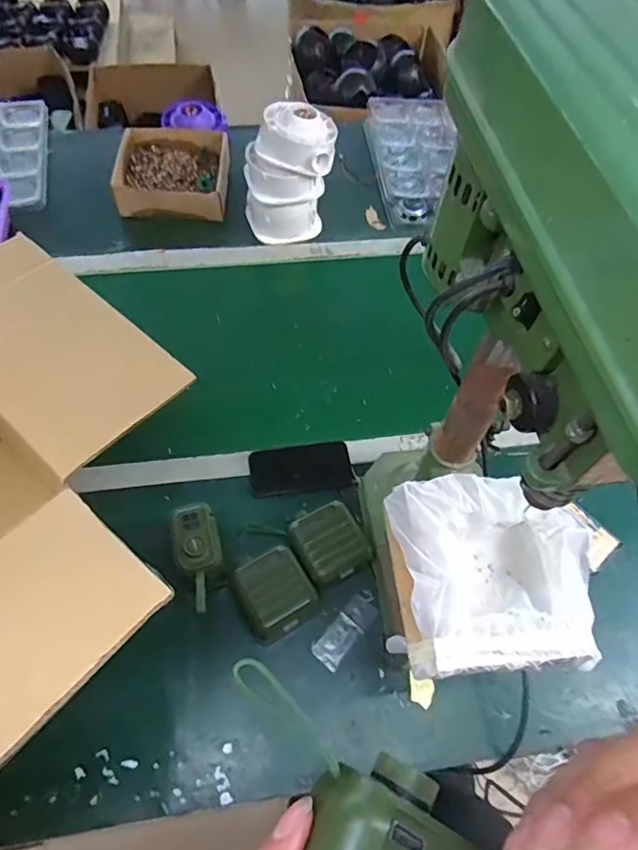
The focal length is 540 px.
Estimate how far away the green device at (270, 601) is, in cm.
66.1
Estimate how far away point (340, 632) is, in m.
0.674
